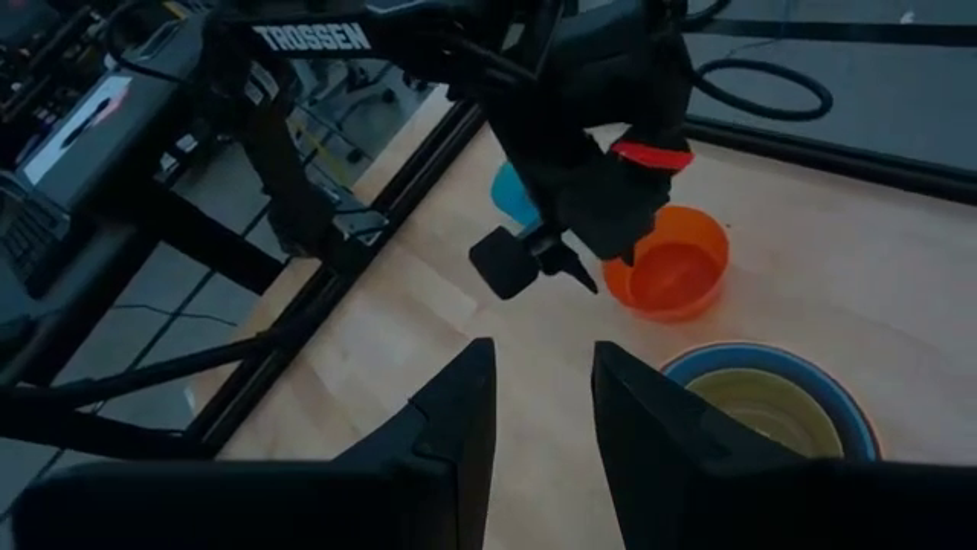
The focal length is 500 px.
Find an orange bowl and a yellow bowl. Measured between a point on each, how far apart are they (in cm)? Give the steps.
Orange bowl: at (669, 284), depth ~ 50.5 cm
Yellow bowl: at (768, 404), depth ~ 37.5 cm
Gap across the image ~ 9.3 cm
Depth gap = 50.5 - 37.5 = 13.0 cm
Straight-line distance = sqrt(gap across the image**2 + depth gap**2) = sqrt(9.3**2 + 13.0**2) = 16.0 cm
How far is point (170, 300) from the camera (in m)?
2.53
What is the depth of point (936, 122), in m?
1.15
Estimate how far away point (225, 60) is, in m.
0.40
